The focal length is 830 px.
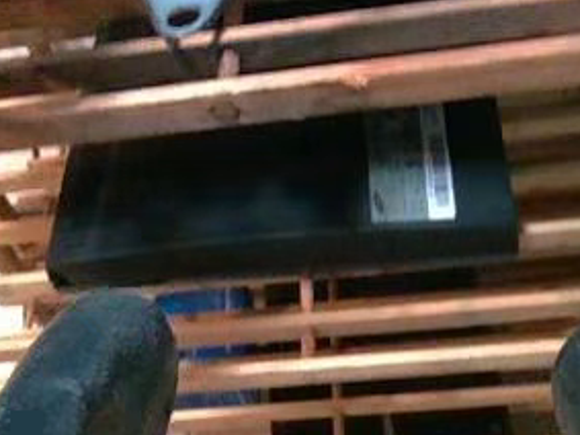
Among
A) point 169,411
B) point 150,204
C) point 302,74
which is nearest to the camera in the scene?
point 169,411

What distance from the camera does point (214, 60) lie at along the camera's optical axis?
12.05 inches

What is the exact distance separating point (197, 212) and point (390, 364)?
0.132 meters

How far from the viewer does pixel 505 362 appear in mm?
420

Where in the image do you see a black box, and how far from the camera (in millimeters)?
(283, 189), 448 millimeters

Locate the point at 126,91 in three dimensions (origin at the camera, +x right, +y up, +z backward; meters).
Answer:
(-0.061, 0.047, -0.316)

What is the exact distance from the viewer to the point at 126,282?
458mm

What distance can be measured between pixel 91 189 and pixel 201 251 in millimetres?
89

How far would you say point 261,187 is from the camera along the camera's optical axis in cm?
45.2

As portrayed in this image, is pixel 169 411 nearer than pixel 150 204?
Yes

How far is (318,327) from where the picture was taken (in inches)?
17.08

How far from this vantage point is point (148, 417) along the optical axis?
0.088 metres

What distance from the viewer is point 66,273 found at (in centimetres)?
46.4

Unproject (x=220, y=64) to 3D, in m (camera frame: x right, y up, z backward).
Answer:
(-0.024, 0.054, -0.303)

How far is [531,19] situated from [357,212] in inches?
6.39

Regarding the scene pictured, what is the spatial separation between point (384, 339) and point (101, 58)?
217 millimetres

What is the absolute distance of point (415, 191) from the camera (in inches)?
16.91
